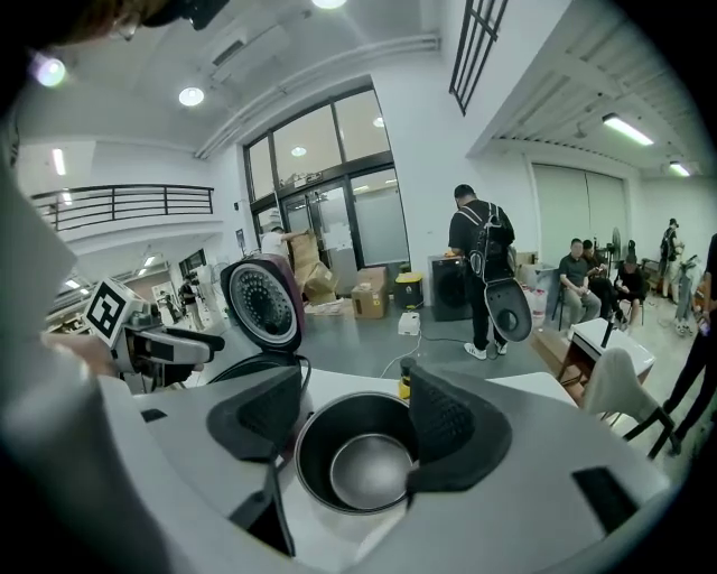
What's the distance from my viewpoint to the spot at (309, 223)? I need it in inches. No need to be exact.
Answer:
132in
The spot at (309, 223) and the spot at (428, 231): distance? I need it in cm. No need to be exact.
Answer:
231cm
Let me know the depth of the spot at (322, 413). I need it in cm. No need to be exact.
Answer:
30cm
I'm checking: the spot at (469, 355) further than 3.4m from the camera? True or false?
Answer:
false
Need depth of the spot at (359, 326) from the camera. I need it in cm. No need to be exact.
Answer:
245cm
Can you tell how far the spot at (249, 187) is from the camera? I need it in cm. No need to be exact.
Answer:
349cm
